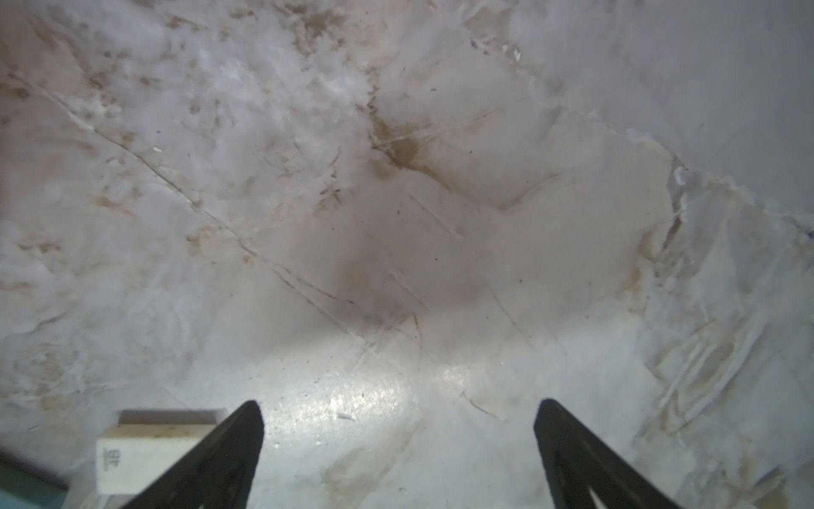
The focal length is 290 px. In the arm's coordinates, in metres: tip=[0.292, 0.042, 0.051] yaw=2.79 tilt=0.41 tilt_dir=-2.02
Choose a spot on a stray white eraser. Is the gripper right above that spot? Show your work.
Stray white eraser: at (137, 449)
Where the gripper would land: (399, 364)
Offset right in the image: about -0.111 m
Offset up in the image: about -0.028 m
Image right, in the arm's axes = (cos(yaw), sin(yaw)) = (cos(2.79), sin(2.79)) = (-0.939, 0.344)
Image up, in the arm's axes = (-sin(yaw), cos(yaw)) = (-0.344, -0.939)
Move = offset right * image right + offset up * image up = -0.111 * (-0.939, 0.344) + (-0.028) * (-0.344, -0.939) = (0.114, -0.012) m
Goal = tip + move = (0.292, 0.042) + (0.114, -0.012) = (0.406, 0.030) m
Distance to move = sqrt(0.114^2 + (-0.012)^2) = 0.115 m
Lined up (within 0.02 m)? 0.115 >= 0.02, so no
